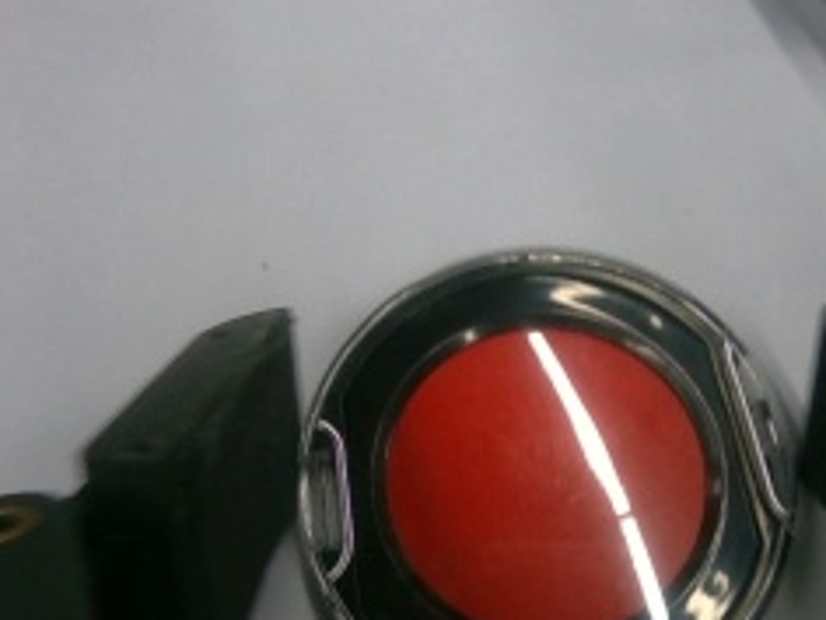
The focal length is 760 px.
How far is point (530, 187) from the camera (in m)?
0.120
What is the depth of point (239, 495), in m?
0.073
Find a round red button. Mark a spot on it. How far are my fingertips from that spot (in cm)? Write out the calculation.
Where the fingertips would meet: pixel (559, 418), depth ~ 11.2 cm
Round red button: pixel (544, 446), depth ~ 9.7 cm
Forward = object depth - fingertip depth = 9.7 - 11.2 = -1.5 cm
Right of the fingertips ~ -0.3 cm
Down from the fingertips ~ 0.3 cm
Straight-line distance = sqrt(forward**2 + right**2 + down**2) = sqrt((-1.5)**2 + (-0.3)**2 + 0.3**2) = 1.6 cm
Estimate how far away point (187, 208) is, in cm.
12.0
